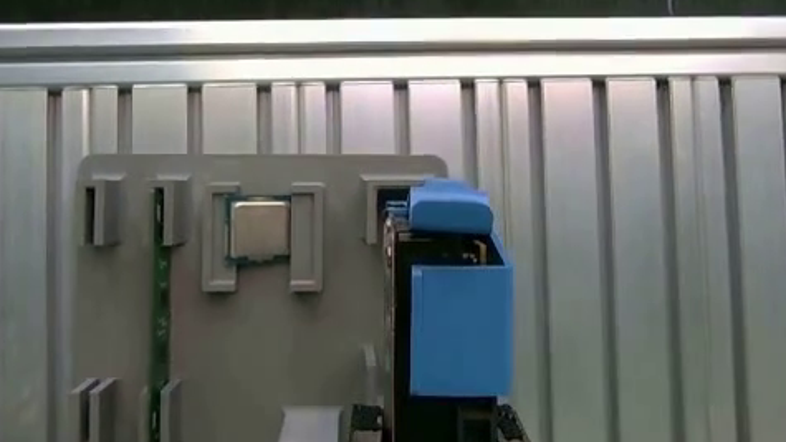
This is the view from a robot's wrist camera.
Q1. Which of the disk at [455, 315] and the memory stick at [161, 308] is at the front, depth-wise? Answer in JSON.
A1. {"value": "disk"}

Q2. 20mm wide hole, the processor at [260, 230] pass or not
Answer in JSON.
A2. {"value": false}

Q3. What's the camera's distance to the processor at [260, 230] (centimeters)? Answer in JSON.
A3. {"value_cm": 35.6}

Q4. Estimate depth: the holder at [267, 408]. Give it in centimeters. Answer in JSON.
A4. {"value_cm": 36.0}

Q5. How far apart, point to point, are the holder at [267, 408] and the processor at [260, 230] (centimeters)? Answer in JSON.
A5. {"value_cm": 9.9}

